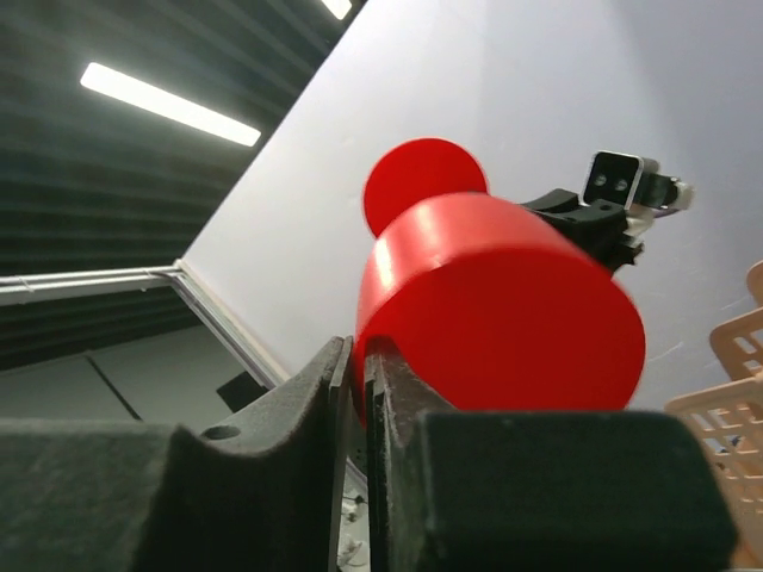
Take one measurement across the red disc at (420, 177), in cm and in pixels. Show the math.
Physical span ≈ 6.4 cm
Edge pixels: (364, 200), (471, 157)
Apparent span = √((471 - 364)² + (200 - 157)²) = 115 px
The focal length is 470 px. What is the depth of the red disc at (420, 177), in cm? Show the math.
Distance from the camera = focal length × physical span / apparent span = 470 × 6.4 / 115 = 26.2 cm
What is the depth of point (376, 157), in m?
0.871
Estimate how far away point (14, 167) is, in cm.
180.7
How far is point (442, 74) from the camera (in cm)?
81.4
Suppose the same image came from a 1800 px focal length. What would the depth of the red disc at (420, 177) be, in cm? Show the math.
Distance from the camera = focal length × physical span / apparent span = 1800 × 6.4 / 115 = 100.2 cm
